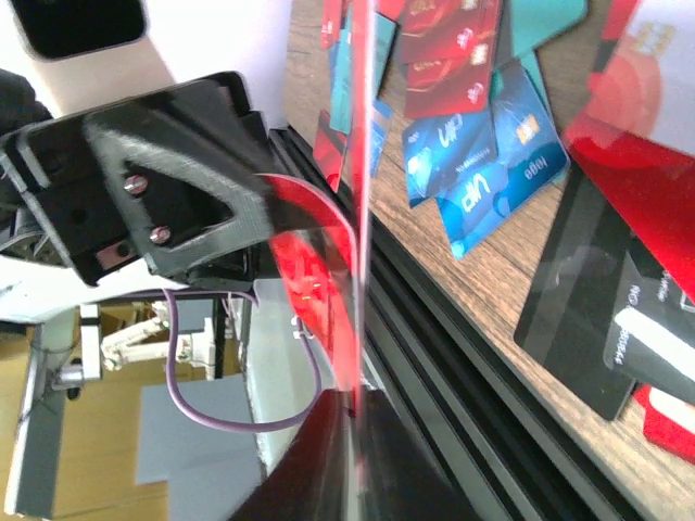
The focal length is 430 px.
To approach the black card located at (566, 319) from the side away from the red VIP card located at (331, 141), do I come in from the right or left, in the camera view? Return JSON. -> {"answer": "right"}
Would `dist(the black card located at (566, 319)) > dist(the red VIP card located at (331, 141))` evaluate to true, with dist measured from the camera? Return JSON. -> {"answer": "no"}
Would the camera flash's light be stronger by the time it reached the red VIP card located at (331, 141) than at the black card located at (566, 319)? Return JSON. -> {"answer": "no"}
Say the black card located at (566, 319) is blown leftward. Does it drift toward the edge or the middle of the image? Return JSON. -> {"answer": "the middle"}
